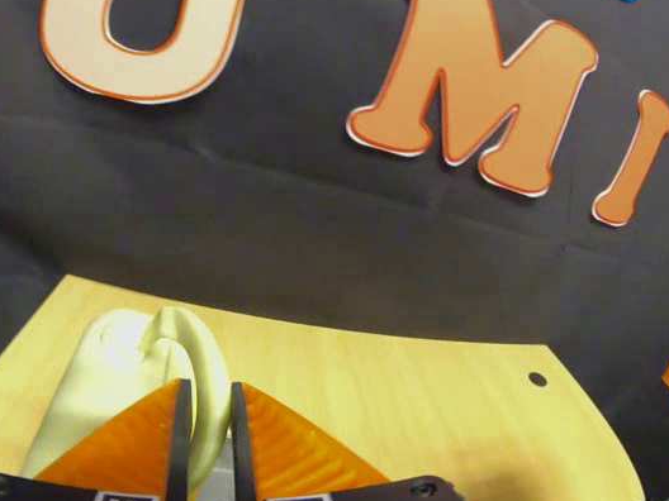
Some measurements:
* **the point at (351, 82) camera depth:** 51.0 cm
* **camera depth of the point at (209, 406):** 12.7 cm
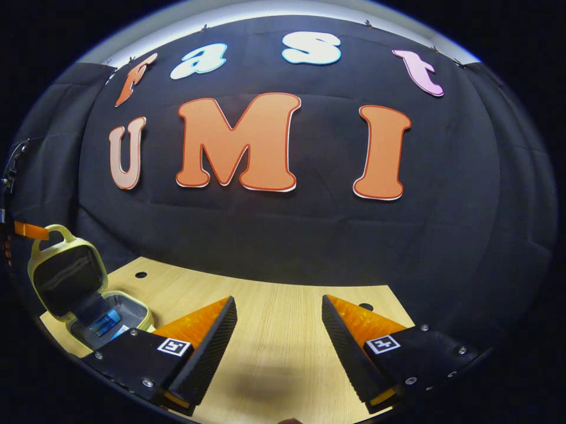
* **the point at (373, 100) camera depth:** 40.2 cm
* **camera depth of the point at (219, 190):** 52.1 cm
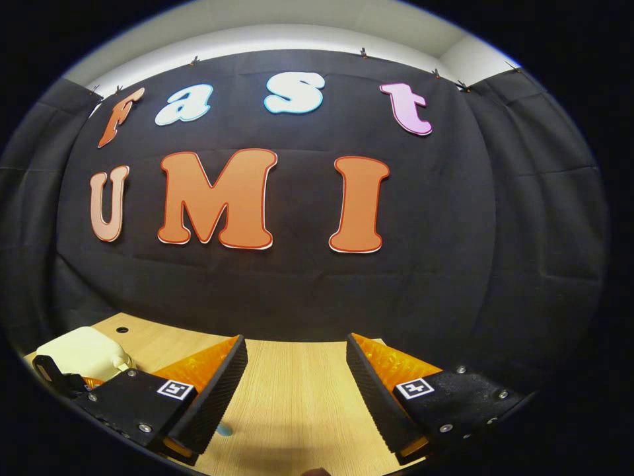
* **the point at (271, 396) camera depth:** 37.5 cm
* **camera depth of the point at (246, 150):** 53.3 cm
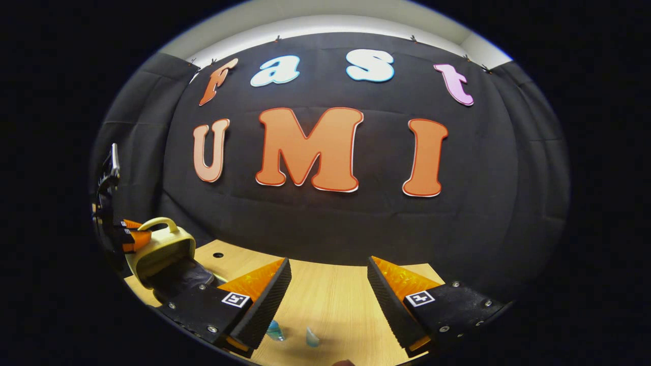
* **the point at (277, 218) camera depth:** 59.5 cm
* **camera depth of the point at (317, 215):** 56.9 cm
